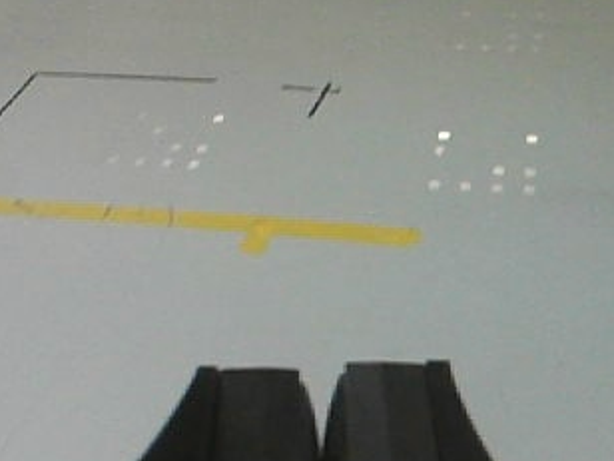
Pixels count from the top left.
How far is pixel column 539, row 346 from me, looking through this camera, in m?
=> about 1.368 m
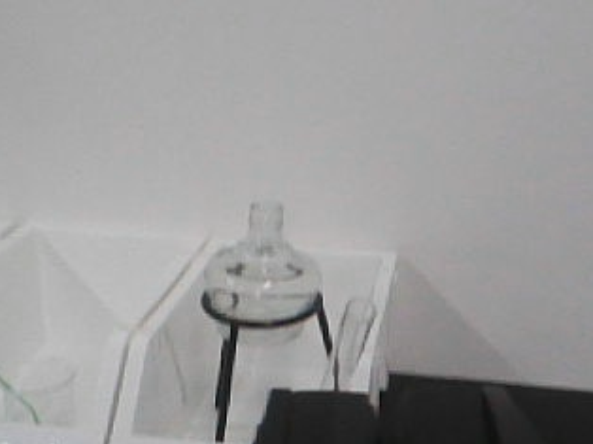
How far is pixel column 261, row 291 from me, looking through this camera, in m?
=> about 0.609 m
